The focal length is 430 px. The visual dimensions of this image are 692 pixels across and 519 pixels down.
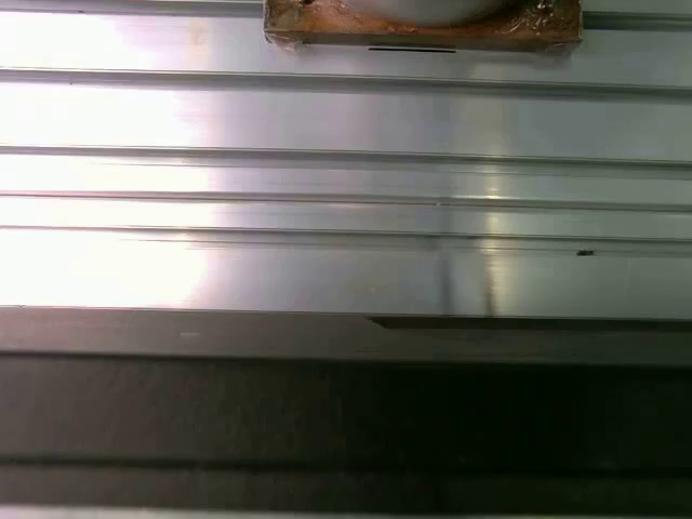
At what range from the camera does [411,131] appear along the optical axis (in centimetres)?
25.3

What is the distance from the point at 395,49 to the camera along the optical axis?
9.92 inches

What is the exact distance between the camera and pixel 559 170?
258 mm

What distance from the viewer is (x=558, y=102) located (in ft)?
0.840

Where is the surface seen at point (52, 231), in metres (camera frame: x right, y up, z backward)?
(-0.172, 0.019, -0.251)

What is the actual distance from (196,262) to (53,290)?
0.280ft

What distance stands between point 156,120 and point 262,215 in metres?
0.083

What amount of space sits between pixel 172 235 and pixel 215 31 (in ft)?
0.402

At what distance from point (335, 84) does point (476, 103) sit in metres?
0.084

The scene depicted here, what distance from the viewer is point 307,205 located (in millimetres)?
255

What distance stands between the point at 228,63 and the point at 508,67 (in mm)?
166

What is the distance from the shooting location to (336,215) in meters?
0.254

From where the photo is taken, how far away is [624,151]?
255mm

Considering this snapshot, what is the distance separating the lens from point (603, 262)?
0.847 feet

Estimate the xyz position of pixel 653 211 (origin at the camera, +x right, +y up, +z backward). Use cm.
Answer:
(19.1, 3.2, -26.2)

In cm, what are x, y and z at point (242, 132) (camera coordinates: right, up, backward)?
(-5.9, 7.7, -25.0)

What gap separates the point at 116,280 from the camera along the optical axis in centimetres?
25.0

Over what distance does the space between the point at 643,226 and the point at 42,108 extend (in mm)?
364
